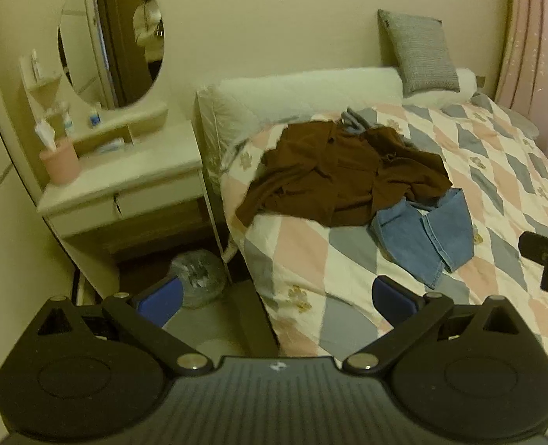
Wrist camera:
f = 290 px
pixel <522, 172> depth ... 33 inches
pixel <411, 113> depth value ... 41 inches
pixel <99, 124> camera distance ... 37 inches
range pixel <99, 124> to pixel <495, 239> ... 57 inches
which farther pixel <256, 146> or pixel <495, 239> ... pixel <256, 146>
